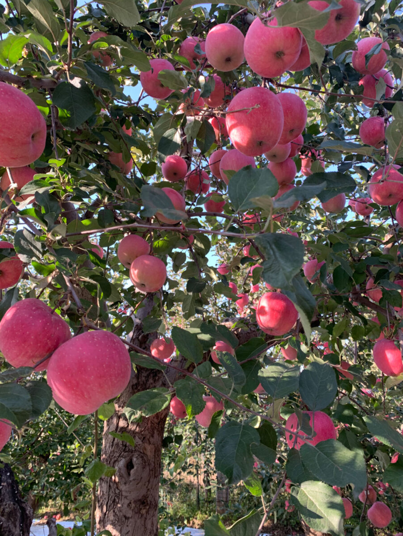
Please report the distance between the lens and the green leaf near column 335, row 463. (Unit: m)
0.459 meters
Taking 0.2 meters as the threshold, is the ripe apple near column 88, row 371 beyond it from the camera? (yes/no)
yes
How far is point column 35, row 69 from where the picture was taken, in m?
0.672 meters
How far back from the lens is point column 15, row 129, in m?
0.523 meters
quick q: point column 46, row 81 under 1.6 meters from the cam? (yes/no)
yes
Quick sanity check: point column 285, row 52 more than 0.4 meters out from the camera? (yes/no)
yes
How distant is the ripe apple near column 88, row 371 from the green leaf near column 335, row 463, in m?
0.270 meters
